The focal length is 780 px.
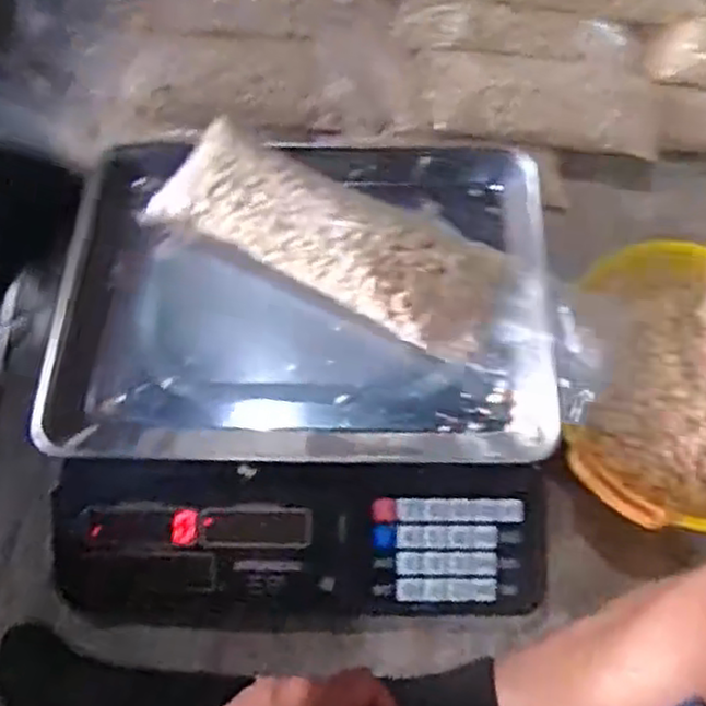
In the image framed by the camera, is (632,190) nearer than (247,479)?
No

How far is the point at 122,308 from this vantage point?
56.9 cm

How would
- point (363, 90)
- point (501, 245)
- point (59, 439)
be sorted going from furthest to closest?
point (363, 90) → point (501, 245) → point (59, 439)

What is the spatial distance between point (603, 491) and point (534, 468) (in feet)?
0.151

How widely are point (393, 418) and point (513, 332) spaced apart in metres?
0.099

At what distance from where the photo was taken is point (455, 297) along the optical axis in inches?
20.85

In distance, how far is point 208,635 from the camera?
54.3 cm

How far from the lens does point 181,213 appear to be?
540 mm

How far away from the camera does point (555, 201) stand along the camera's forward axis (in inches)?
27.14

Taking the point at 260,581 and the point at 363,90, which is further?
the point at 363,90

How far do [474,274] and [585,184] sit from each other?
0.751 ft

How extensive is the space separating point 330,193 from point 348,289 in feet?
0.215

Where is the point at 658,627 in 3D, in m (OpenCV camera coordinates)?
(0.178, 0.159, 0.465)

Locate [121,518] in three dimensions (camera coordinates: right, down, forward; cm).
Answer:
(-15.0, 10.6, 53.2)

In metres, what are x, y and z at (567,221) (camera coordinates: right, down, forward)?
(0.193, -0.118, 0.684)

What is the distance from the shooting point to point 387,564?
0.543m

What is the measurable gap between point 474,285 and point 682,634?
24.4cm

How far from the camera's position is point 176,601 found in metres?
0.540

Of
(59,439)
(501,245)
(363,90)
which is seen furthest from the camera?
(363,90)

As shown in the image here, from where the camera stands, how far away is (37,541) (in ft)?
1.932

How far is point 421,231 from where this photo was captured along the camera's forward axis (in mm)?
531

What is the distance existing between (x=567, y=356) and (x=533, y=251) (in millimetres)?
88
